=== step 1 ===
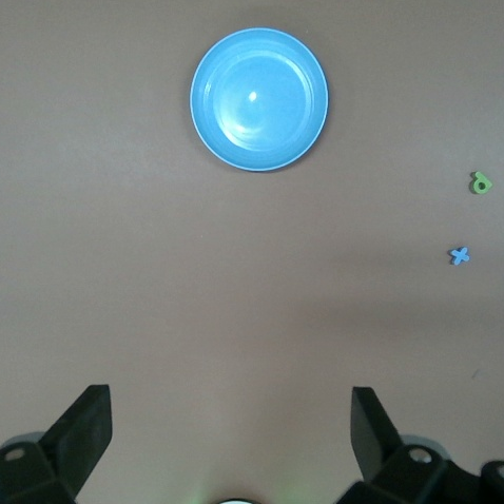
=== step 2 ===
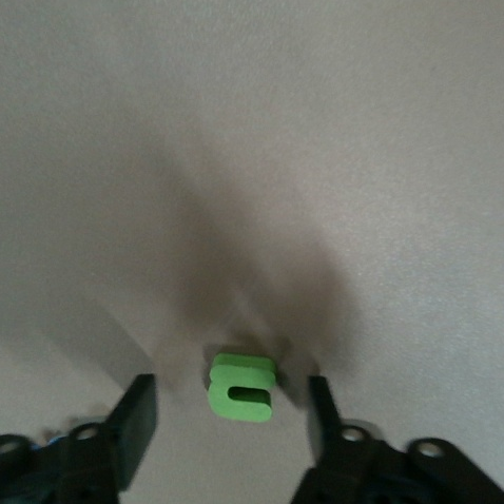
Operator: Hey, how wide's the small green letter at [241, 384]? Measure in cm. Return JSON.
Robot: {"answer_cm": 2.4}
